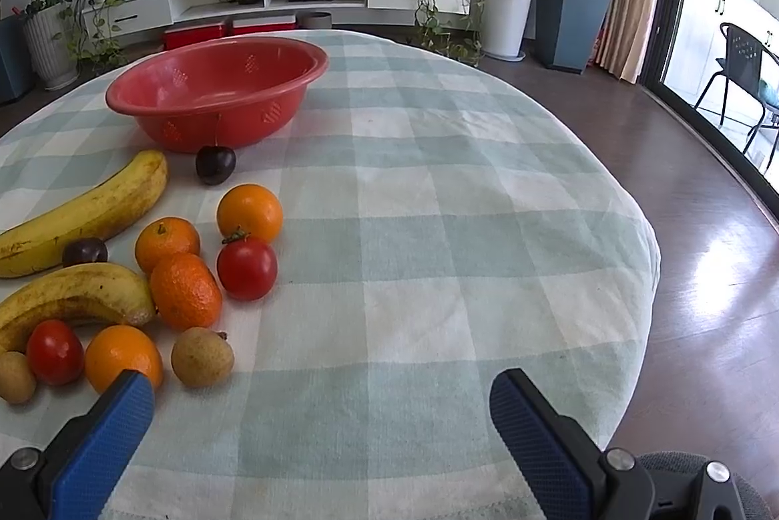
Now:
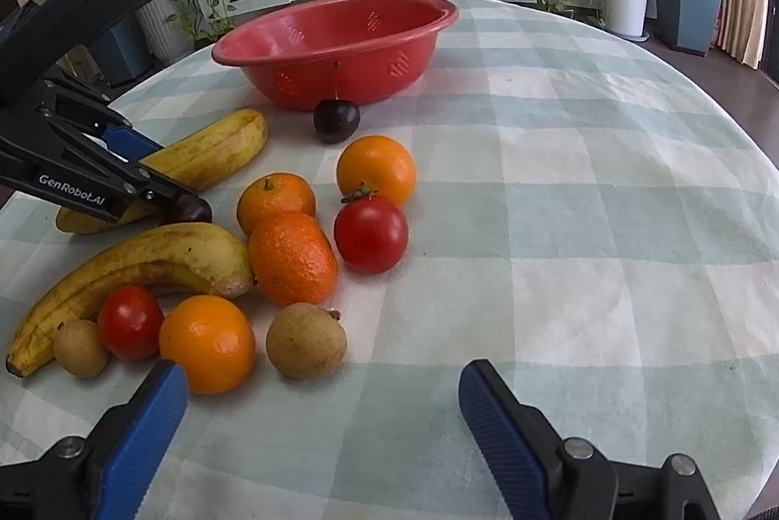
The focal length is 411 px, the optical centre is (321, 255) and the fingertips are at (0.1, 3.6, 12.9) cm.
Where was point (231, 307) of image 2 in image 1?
[140, 333]
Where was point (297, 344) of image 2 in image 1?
[196, 360]
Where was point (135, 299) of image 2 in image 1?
[57, 331]
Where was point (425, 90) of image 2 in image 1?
[295, 132]
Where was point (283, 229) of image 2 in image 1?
[178, 268]
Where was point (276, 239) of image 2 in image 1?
[173, 277]
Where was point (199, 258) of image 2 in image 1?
[110, 294]
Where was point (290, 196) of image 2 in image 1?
[180, 239]
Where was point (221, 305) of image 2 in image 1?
[133, 332]
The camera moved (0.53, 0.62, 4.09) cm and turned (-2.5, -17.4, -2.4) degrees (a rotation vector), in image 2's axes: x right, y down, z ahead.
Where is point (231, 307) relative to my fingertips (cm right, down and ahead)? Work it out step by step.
Same point in image 1: (140, 333)
Lens distortion: too large to triangulate
Depth ≈ 14.9 cm
Right of the camera = (x - centre x) * depth / focal length = (231 - 321) * 14.9 / 411 = -3.3 cm
Down from the camera = (y - centre y) * depth / focal length = (307 - 255) * 14.9 / 411 = 1.9 cm
Offset = (right, down, depth) - fingertips = (-3.3, 1.9, 14.9) - (0.1, 3.6, 12.9) = (-3.4, -1.7, 2.0) cm
Is that point where the fingertips would close? no
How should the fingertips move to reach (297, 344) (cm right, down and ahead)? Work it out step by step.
Same point in image 1: (196, 360)
Lens distortion: too large to triangulate
Depth ≈ 13.5 cm
Right of the camera = (x - centre x) * depth / focal length = (297 - 321) * 13.5 / 411 = -0.8 cm
Down from the camera = (y - centre y) * depth / focal length = (344 - 255) * 13.5 / 411 = 2.9 cm
Offset = (right, down, depth) - fingertips = (-0.8, 2.9, 13.5) - (0.1, 3.6, 12.9) = (-0.9, -0.7, 0.6) cm
Is that point where the fingertips would close? maybe
